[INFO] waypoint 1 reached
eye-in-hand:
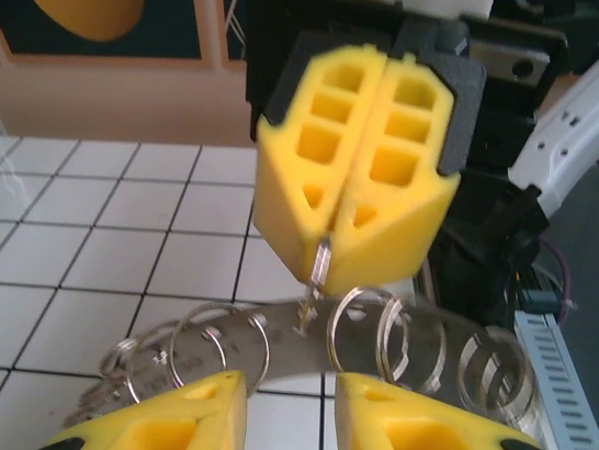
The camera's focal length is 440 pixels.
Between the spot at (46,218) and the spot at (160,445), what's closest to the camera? The spot at (160,445).
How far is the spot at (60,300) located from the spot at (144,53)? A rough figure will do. Straight line: 400 mm.
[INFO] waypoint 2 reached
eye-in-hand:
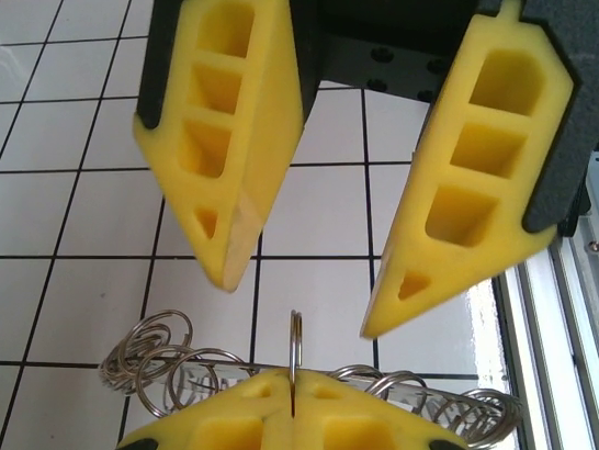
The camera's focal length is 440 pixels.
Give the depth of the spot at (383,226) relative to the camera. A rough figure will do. I'd say 398 mm.
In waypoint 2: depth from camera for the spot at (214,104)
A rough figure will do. 96 mm.
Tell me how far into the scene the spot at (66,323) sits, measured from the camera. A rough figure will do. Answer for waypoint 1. 442 mm or so.
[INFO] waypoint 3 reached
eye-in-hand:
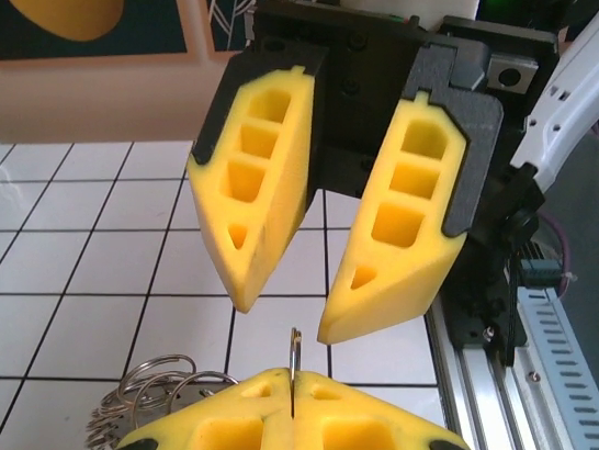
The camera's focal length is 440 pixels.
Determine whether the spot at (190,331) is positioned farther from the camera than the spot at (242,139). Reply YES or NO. YES
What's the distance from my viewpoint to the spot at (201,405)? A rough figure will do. Roughly 74 mm.
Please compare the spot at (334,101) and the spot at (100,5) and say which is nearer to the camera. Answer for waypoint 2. It looks like the spot at (334,101) is nearer.
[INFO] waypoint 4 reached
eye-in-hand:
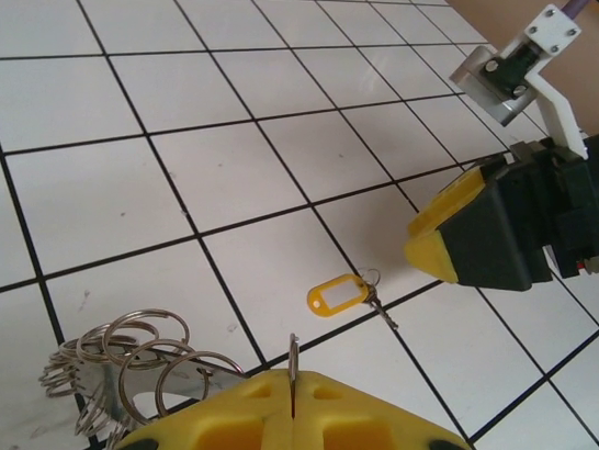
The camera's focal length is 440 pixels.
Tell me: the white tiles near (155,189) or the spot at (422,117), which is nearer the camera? The white tiles near (155,189) are nearer the lens.
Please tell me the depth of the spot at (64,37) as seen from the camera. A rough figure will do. Roughly 370 mm.
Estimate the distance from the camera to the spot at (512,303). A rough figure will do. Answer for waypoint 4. It's about 368 mm away.
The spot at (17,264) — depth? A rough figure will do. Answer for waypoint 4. The spot at (17,264) sits about 244 mm away.
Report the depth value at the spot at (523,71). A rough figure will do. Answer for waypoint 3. That's 130 mm.
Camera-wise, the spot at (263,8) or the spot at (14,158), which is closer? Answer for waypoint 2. That's the spot at (263,8).
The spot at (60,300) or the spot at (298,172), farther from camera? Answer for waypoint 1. The farther one is the spot at (60,300).
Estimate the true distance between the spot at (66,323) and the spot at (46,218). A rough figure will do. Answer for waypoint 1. Around 184 mm.
